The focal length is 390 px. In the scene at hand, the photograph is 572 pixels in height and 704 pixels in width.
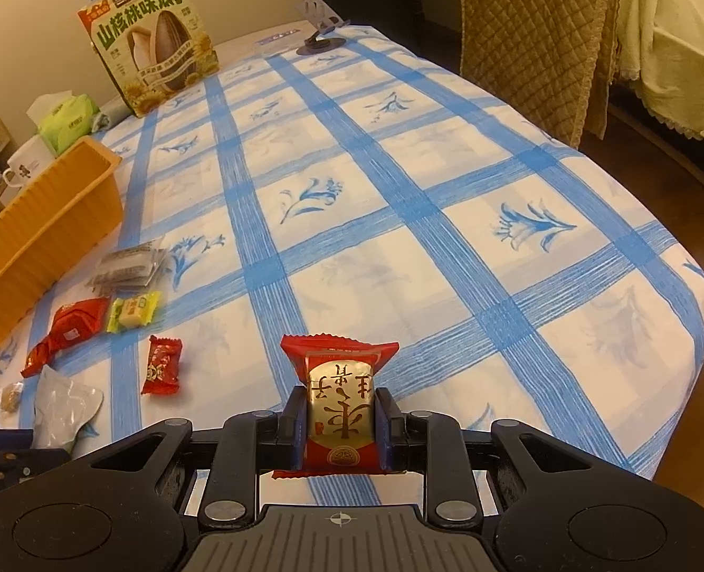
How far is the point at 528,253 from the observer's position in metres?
0.234

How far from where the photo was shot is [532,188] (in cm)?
27.0

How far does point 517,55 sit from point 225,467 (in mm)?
940

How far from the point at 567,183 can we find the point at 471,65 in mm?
788

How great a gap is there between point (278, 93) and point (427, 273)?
1.236 ft

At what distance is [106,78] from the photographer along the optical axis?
1.045 metres

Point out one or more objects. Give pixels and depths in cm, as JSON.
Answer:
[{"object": "blue-checked tablecloth", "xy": [393, 202], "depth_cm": 28.7}, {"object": "red-and-gold snack pack", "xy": [339, 402], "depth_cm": 12.9}, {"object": "sunflower-seed box", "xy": [150, 53], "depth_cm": 52.9}, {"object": "quilted chair", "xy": [531, 27], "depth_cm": 63.8}]

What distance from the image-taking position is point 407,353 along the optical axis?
0.685 ft

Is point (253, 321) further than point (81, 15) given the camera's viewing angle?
No

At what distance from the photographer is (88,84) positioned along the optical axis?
103.2 cm

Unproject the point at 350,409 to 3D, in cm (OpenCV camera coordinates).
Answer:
(0.0, 4.1, 12.8)

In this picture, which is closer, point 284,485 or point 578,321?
point 284,485

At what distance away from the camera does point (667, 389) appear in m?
0.158

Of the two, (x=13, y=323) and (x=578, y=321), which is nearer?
(x=578, y=321)

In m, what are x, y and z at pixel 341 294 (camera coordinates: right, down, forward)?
(-0.006, 0.005, 0.243)

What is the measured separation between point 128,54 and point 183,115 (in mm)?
180

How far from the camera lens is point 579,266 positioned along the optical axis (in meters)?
0.219

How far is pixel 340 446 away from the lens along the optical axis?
0.124 meters
